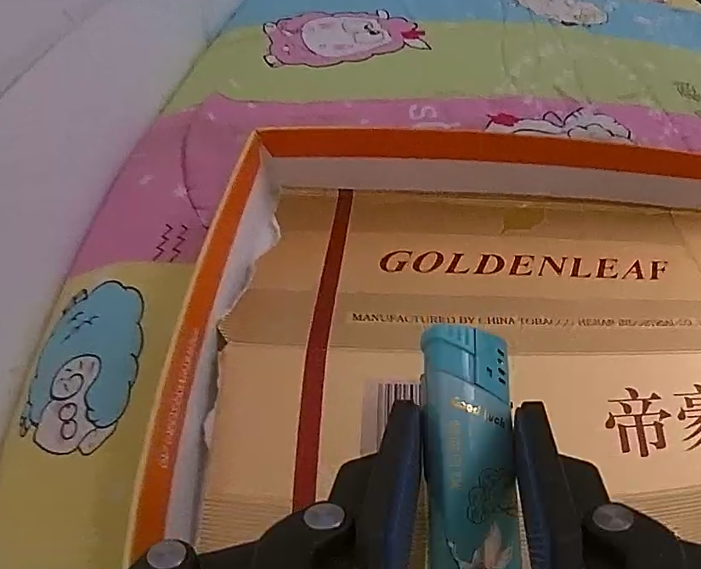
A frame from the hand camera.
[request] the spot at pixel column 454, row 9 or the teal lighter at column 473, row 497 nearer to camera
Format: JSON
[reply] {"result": "teal lighter at column 473, row 497"}
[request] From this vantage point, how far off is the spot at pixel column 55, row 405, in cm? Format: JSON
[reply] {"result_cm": 16.7}
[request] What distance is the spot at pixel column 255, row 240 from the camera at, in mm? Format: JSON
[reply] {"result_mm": 203}
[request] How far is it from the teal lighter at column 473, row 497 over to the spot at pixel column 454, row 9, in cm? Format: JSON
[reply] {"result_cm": 38.9}
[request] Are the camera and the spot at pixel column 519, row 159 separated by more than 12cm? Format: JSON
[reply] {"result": true}
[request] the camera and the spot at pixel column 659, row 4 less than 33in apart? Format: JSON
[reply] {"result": true}
